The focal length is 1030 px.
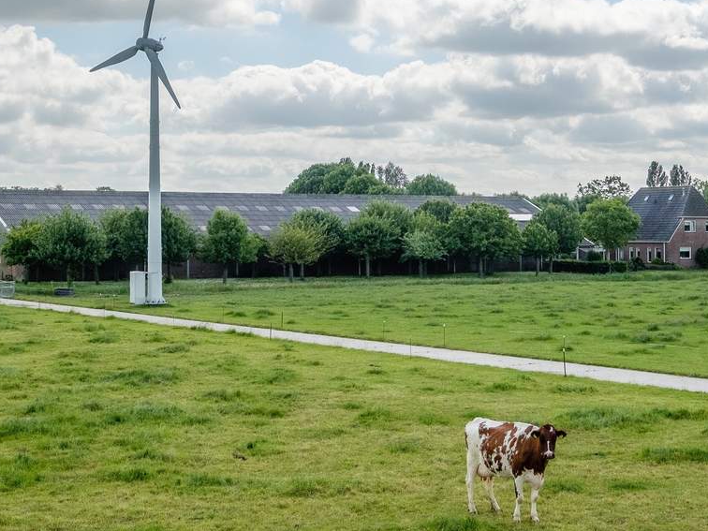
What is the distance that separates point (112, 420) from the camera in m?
22.4

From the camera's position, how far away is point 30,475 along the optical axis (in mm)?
17563

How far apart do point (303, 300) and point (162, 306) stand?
342 inches

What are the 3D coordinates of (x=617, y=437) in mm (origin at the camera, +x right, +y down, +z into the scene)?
(5149, 3365, 20052)

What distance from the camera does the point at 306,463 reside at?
723 inches

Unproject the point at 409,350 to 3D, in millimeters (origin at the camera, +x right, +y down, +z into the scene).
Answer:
(1911, 2908, 35285)

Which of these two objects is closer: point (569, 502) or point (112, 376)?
point (569, 502)

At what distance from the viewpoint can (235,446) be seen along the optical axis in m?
19.8

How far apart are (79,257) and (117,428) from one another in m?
56.6

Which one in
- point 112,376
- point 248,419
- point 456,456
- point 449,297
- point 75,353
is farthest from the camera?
point 449,297

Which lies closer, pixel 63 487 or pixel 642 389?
pixel 63 487

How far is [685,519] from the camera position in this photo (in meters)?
14.5

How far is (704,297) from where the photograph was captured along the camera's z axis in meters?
60.6

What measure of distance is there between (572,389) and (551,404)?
239 centimetres

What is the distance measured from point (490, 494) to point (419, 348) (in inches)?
828

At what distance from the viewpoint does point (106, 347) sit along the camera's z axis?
3625cm

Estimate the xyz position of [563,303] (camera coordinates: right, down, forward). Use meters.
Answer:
(11.48, 2.11, 56.27)

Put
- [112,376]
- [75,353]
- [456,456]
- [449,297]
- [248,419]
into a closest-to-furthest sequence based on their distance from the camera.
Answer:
[456,456] < [248,419] < [112,376] < [75,353] < [449,297]

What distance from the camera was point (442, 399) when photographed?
2447 centimetres

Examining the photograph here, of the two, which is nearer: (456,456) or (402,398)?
(456,456)

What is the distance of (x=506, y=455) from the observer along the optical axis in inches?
569

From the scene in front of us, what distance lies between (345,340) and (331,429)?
57.8ft

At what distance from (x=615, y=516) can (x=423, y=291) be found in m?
55.4
